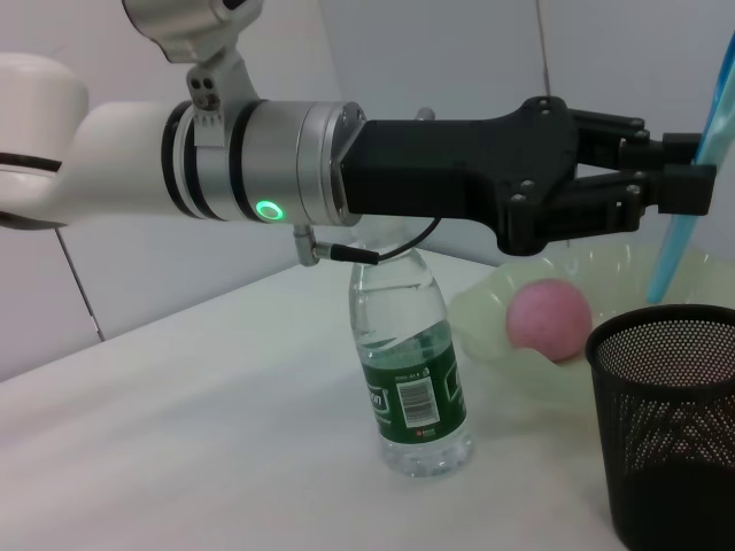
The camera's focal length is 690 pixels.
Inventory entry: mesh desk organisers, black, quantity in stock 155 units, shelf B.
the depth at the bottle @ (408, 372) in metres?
0.415
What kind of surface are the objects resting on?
They are resting on a smooth white tabletop.
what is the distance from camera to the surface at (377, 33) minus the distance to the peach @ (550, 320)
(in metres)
0.297
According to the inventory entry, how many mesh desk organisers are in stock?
155 units
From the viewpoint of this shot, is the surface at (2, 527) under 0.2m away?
No.
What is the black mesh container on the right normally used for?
Holding pens and other stationery
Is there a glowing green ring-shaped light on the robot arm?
Yes, a green ring-shaped light is glowing on the arm.
